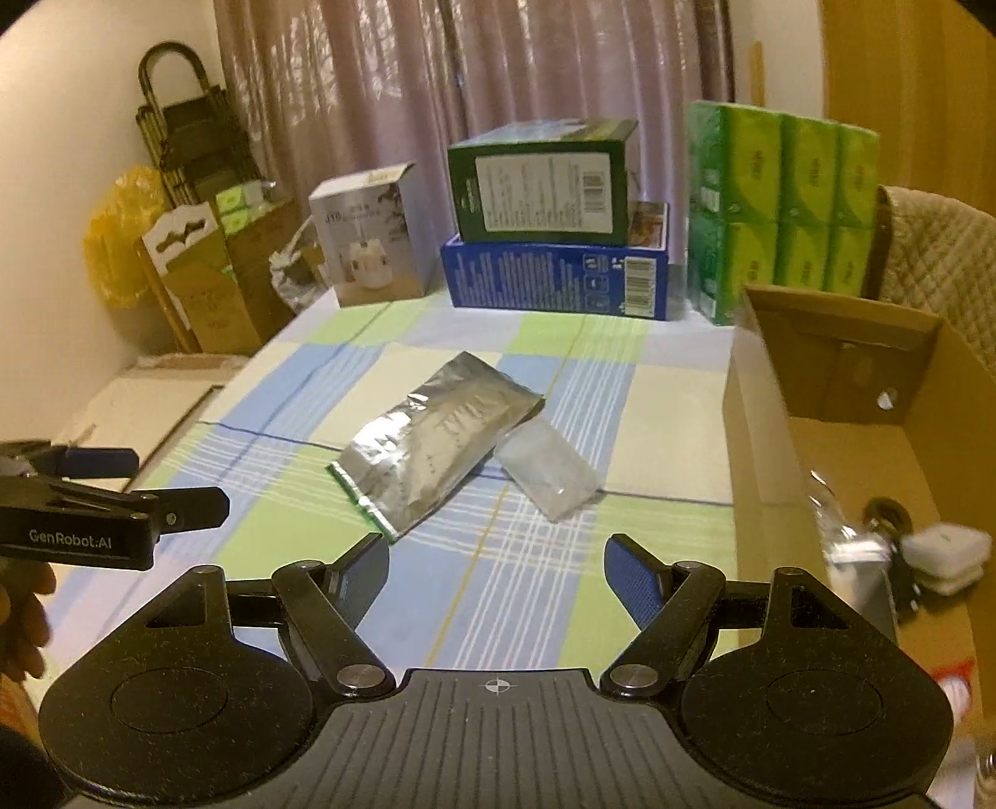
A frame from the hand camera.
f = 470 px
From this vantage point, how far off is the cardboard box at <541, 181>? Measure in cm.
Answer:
45.9 centimeters
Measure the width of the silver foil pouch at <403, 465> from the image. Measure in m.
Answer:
0.080 meters
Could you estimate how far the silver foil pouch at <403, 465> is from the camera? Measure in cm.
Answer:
35.7 centimeters
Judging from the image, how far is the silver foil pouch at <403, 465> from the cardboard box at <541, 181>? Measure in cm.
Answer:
33.9 centimeters
